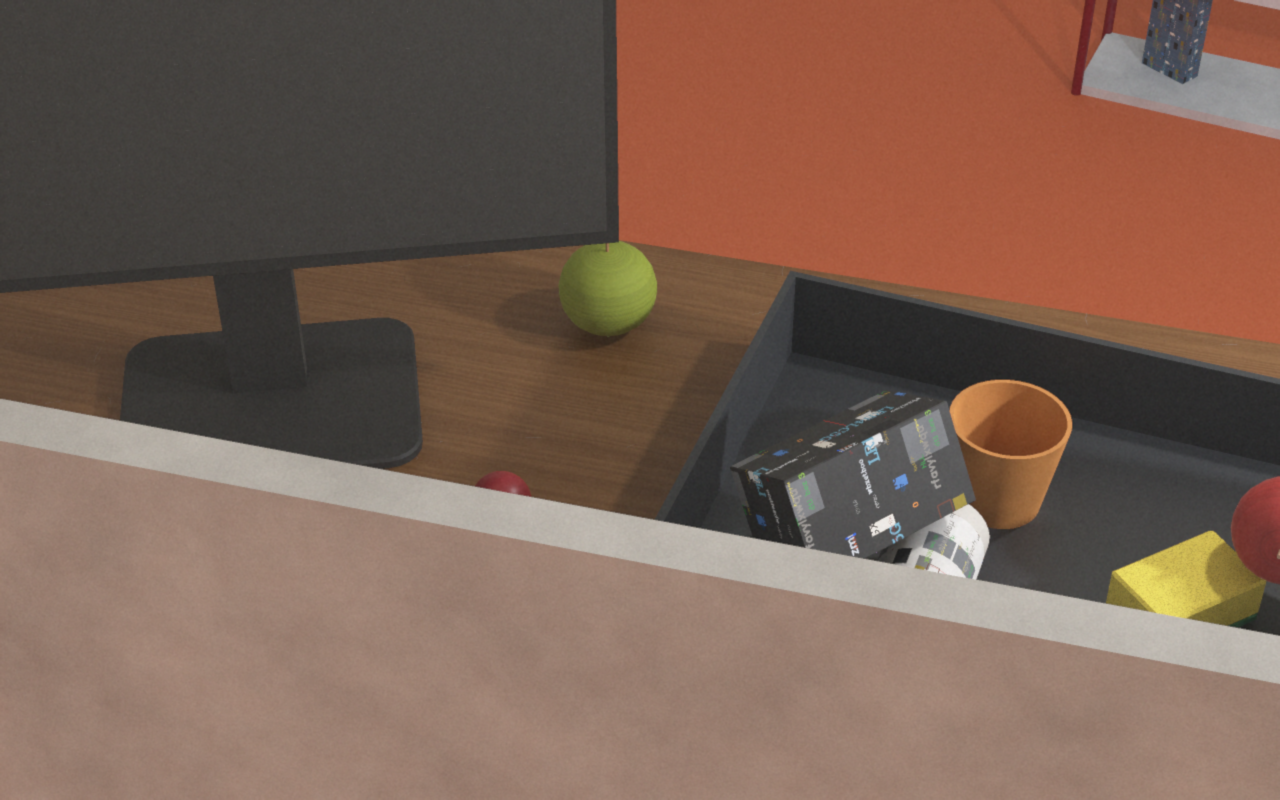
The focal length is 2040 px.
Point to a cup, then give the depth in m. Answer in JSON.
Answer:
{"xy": [1010, 432], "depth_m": 1.442}

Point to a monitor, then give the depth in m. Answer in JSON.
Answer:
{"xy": [295, 181], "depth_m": 1.401}

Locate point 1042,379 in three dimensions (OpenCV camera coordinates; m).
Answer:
(0.296, -0.015, 1.500)

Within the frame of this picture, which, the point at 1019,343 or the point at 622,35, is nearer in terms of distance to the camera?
the point at 1019,343

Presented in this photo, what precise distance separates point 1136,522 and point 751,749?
0.80 metres

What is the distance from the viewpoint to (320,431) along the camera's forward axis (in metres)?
1.49

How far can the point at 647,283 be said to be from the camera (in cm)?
155.9

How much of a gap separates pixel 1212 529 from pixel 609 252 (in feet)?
1.60

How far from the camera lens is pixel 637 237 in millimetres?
3015

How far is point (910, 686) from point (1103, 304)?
7.605ft

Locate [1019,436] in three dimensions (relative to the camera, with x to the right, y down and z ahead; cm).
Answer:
(26.8, 2.6, 144.1)

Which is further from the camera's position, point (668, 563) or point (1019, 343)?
point (1019, 343)

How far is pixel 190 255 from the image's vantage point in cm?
142.8

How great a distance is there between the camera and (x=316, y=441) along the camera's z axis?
4.865ft

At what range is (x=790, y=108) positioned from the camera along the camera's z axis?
10.776ft

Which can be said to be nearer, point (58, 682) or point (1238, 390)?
point (58, 682)

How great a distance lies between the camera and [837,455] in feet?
4.16

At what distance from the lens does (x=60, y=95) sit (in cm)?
133.4

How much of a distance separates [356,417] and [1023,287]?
1.61 m
